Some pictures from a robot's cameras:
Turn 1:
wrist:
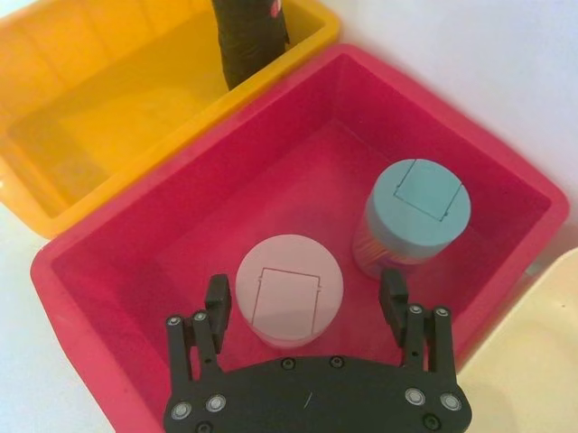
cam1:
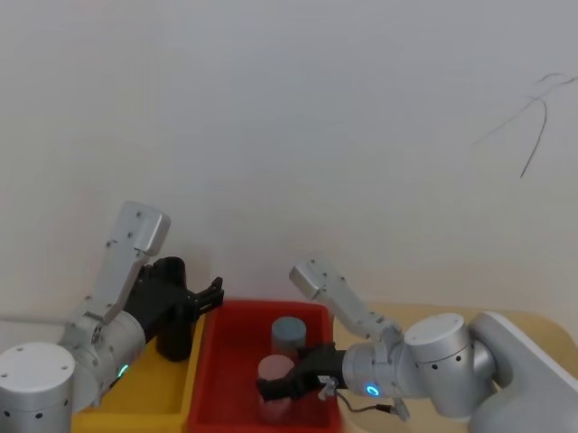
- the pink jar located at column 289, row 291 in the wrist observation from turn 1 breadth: 5 cm.
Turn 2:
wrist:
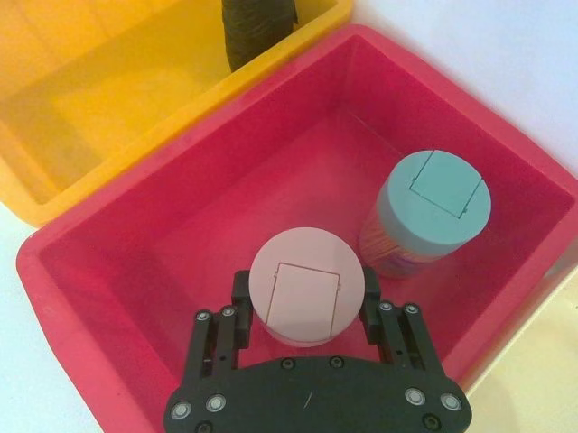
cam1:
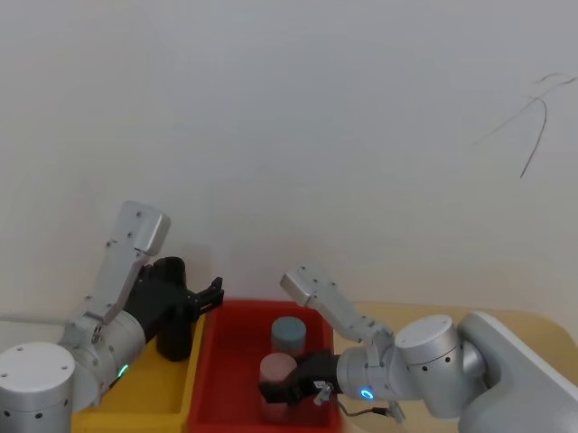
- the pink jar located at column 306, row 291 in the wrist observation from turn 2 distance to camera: 15 cm.
